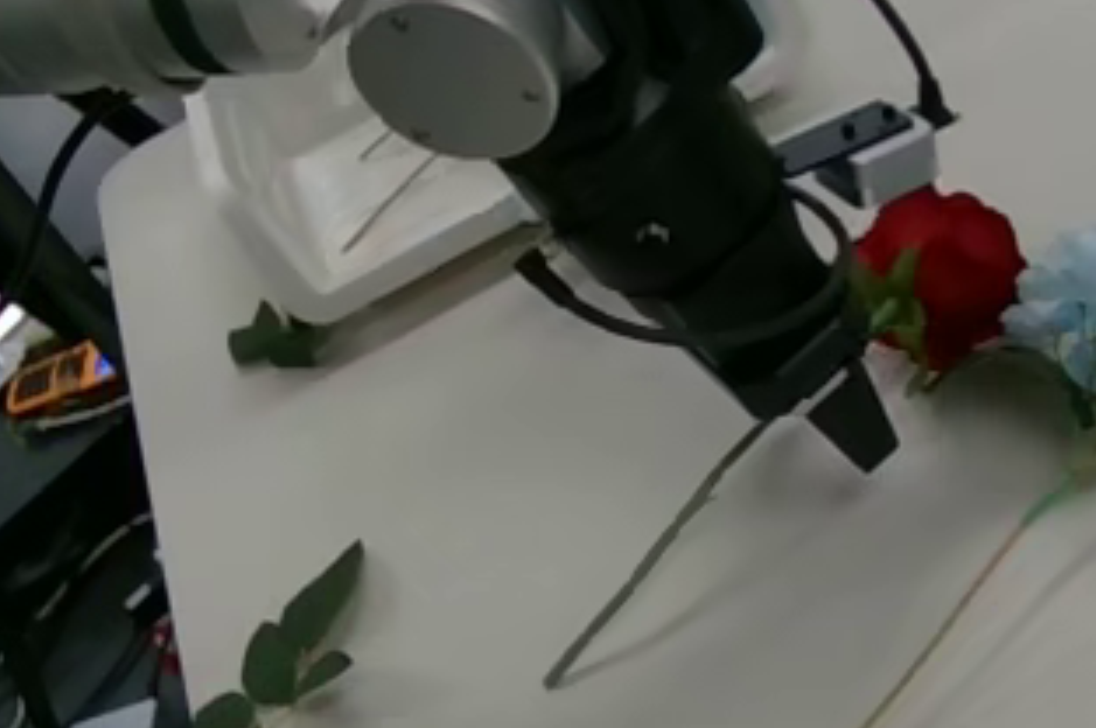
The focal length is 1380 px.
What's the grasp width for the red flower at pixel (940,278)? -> Around 7.4 cm, I'd say.
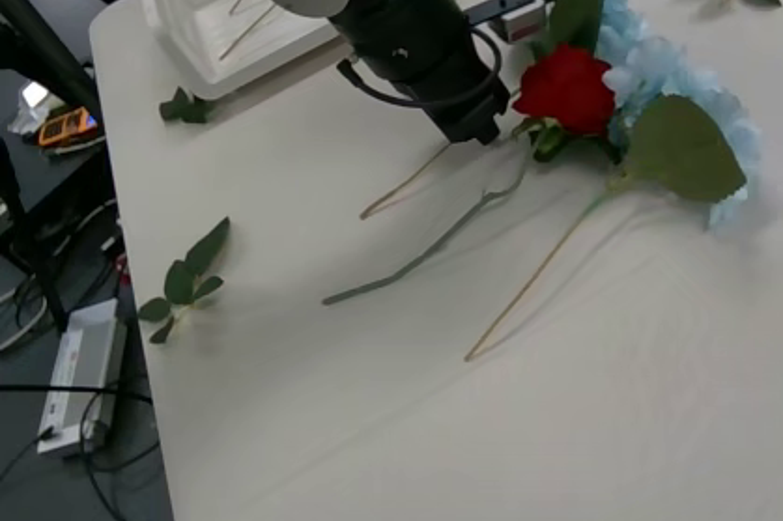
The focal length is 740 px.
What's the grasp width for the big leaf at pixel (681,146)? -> Around 8.6 cm, I'd say.
